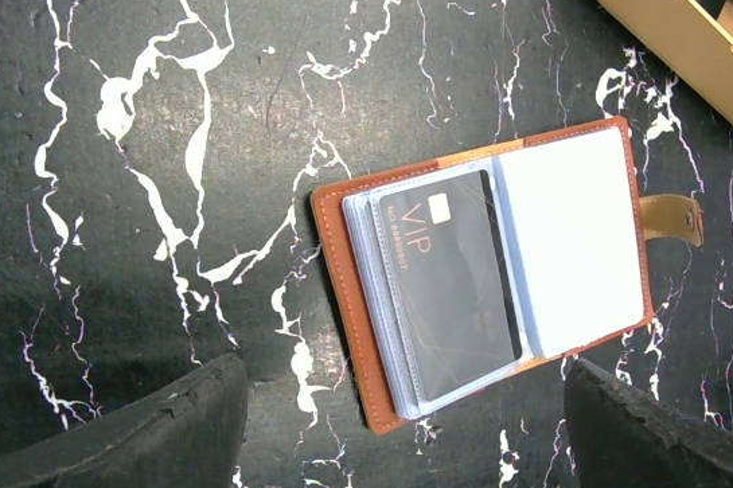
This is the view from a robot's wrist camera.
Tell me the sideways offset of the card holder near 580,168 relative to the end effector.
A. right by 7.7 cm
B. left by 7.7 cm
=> A. right by 7.7 cm
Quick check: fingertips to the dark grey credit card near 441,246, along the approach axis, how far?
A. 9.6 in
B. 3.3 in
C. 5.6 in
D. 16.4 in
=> B. 3.3 in
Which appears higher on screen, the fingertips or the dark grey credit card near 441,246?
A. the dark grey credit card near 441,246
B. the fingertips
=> A. the dark grey credit card near 441,246
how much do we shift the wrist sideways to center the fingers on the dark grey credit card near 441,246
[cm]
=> right by 1.4 cm
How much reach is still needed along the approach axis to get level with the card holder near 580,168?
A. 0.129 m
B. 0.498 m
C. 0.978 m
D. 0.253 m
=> A. 0.129 m
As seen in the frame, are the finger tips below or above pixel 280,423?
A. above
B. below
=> A. above
